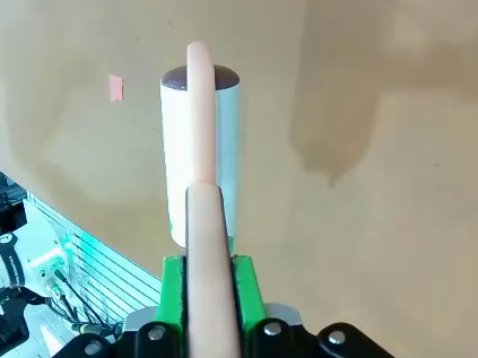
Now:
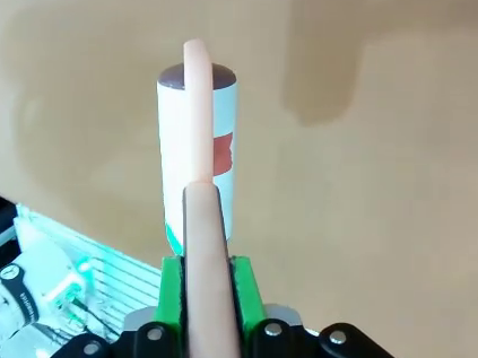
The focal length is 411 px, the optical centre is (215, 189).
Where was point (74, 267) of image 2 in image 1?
[60, 243]
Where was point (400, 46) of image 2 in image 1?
[191, 19]
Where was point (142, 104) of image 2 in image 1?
[66, 89]
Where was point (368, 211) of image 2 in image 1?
hidden
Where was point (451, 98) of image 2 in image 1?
[230, 55]
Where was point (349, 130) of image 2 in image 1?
hidden
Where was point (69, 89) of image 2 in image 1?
[32, 81]
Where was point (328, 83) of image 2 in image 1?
[153, 58]
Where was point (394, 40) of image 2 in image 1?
[187, 14]
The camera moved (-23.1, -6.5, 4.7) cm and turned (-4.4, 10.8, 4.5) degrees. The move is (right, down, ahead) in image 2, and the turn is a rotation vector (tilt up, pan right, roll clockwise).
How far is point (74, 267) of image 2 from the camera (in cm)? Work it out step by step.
Match in image 1: (60, 243)
Lens distortion: too large to triangulate
Estimated depth ≈ 77.0 cm
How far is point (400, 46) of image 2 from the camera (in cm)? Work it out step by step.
Match in image 1: (191, 19)
Lens distortion: too large to triangulate
Estimated depth ≈ 26.8 cm
